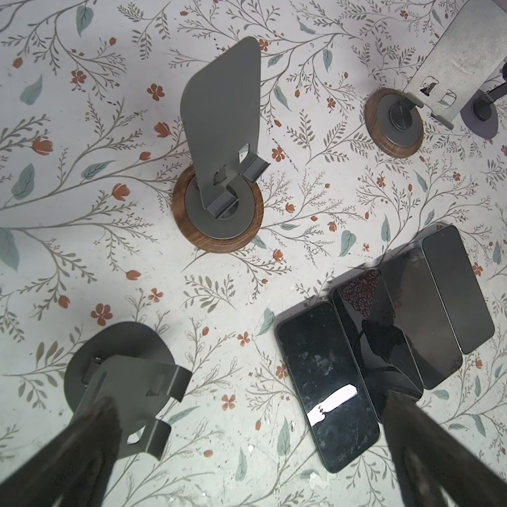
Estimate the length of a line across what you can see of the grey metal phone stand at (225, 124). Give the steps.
Real size ~ 16.5 cm
Endpoints: (214, 251), (232, 47)
Apparent size = sqrt((232 - 214)**2 + (251 - 47)**2) = 205 px
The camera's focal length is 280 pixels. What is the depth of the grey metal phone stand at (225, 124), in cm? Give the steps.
Distance = focal length * real size / apparent size = 280 * 16.5 / 205 = 22.5 cm
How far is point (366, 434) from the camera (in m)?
0.294
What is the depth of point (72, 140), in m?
0.263
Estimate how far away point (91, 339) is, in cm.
24.0
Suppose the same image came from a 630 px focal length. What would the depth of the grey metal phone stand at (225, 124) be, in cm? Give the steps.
Distance = focal length * real size / apparent size = 630 * 16.5 / 205 = 50.7 cm
